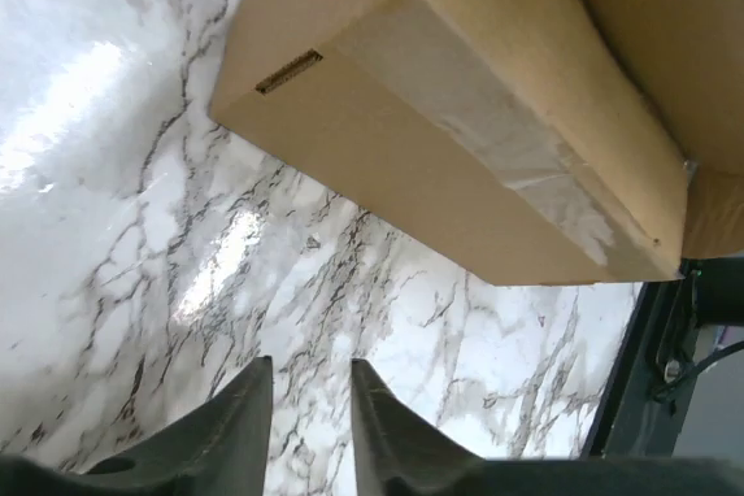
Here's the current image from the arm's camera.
- Find the left/right offset of the box seen at x=474, y=114 relative to the tips of the gripper.
- 1.8 inches right
- Does the TCP fall short of the box seen at x=474, y=114 after 4 inches along its heading?
- nope
